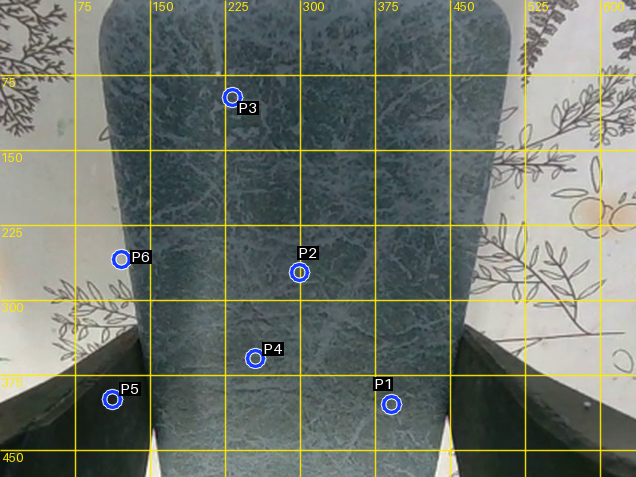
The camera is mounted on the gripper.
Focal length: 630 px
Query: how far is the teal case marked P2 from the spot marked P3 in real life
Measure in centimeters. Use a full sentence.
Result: The teal case marked P2 lies at a distance from the spot marked P3 of about 3.5 cm.
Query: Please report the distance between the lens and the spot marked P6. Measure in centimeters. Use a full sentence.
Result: From where the picture was taken, the spot marked P6 is about 15.1 cm away.
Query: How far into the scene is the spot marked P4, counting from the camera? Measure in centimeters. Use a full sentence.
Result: Measured from the camera, the spot marked P4 is 12.5 cm away.
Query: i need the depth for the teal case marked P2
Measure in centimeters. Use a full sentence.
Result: From where the picture was taken, the teal case marked P2 is about 11.7 cm away.
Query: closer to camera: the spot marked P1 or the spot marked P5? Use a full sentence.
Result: Between the spot marked P1 and the spot marked P5, the one that comes first in depth is the spot marked P5.
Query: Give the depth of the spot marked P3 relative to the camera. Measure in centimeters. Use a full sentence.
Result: From the viewpoint of this photo, the spot marked P3 is 10.0 cm away.
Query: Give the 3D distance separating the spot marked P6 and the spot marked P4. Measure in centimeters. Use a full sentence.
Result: The Euclidean distance from the spot marked P6 to the spot marked P4 measures 4.7 cm.
